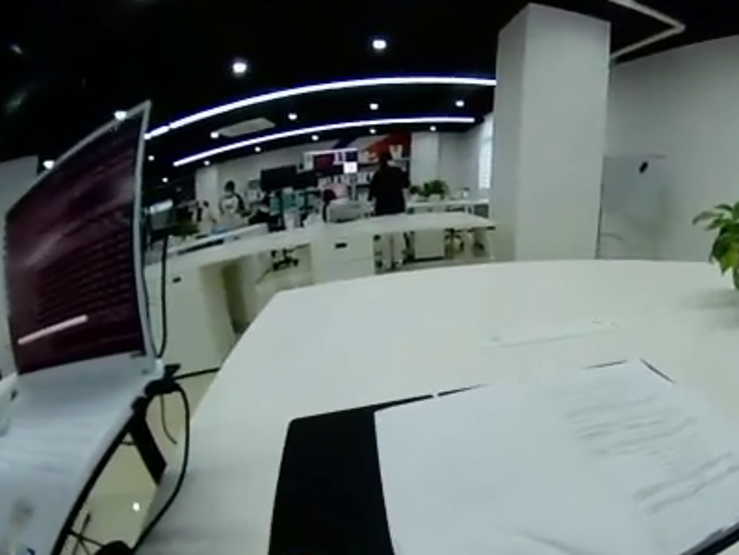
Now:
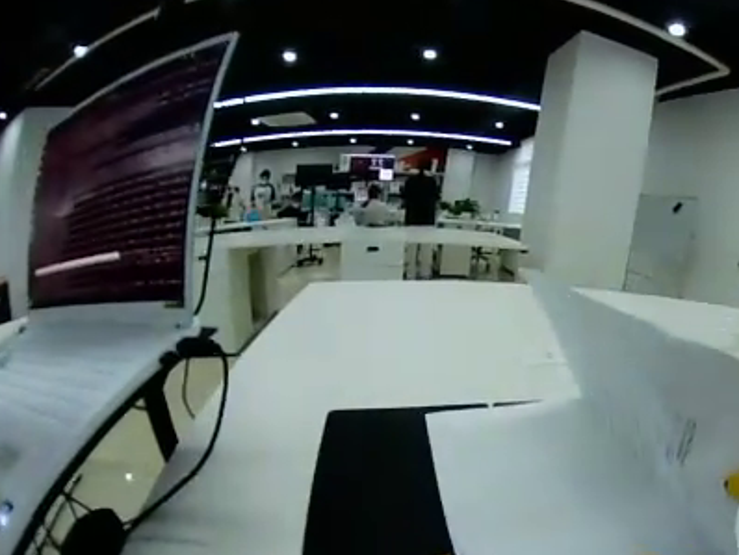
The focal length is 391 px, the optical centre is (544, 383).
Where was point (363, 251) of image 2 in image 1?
[331, 249]
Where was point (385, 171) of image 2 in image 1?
[349, 164]
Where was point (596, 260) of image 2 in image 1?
[566, 228]
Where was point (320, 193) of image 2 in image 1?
[287, 195]
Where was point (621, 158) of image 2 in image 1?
[581, 124]
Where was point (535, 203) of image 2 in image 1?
[499, 179]
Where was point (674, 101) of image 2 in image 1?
[631, 62]
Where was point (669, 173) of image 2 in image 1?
[632, 134]
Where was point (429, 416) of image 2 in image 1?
[378, 413]
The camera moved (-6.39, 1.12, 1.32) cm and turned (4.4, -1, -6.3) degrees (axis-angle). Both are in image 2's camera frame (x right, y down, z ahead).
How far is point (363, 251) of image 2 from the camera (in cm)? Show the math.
Same point in image 1: (331, 249)
Lens distortion: too large to triangulate
Estimated depth ≈ 203.0 cm
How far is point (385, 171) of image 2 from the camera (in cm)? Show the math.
Same point in image 1: (349, 164)
Lens distortion: too large to triangulate
Estimated depth ≈ 422.9 cm
